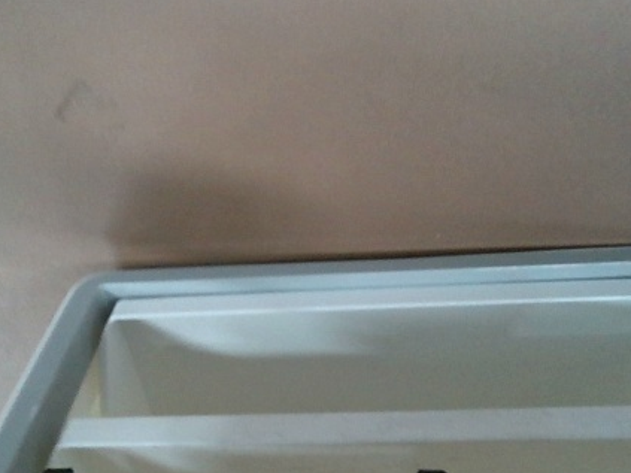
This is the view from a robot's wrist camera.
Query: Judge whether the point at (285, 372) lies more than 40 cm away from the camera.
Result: no
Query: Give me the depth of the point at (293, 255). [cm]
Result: 25.8 cm
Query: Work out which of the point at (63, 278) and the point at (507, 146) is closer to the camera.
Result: the point at (507, 146)
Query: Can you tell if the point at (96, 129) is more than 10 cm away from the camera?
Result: yes
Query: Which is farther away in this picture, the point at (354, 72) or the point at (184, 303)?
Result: the point at (184, 303)
